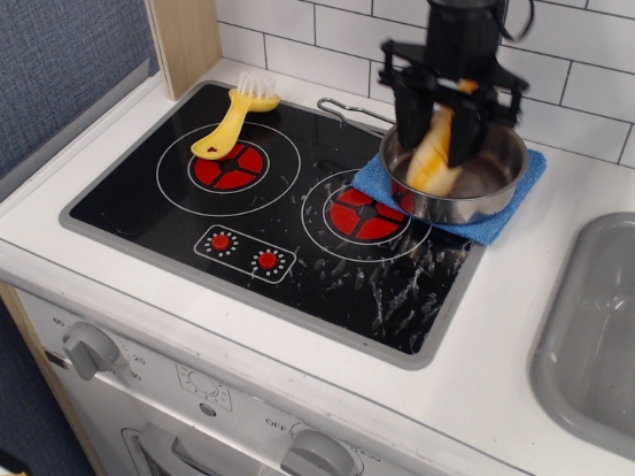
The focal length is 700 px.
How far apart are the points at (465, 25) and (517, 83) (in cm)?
4.6
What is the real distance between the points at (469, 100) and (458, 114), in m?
0.01
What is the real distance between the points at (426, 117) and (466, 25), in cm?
8.7
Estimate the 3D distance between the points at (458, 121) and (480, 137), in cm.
3.2
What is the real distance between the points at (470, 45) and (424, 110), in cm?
6.7
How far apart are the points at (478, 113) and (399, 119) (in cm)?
6.0
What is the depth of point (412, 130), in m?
0.47
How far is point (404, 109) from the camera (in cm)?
45.5
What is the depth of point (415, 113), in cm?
45.8
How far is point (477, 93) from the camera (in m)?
0.42
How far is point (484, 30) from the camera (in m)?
0.42
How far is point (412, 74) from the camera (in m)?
0.45
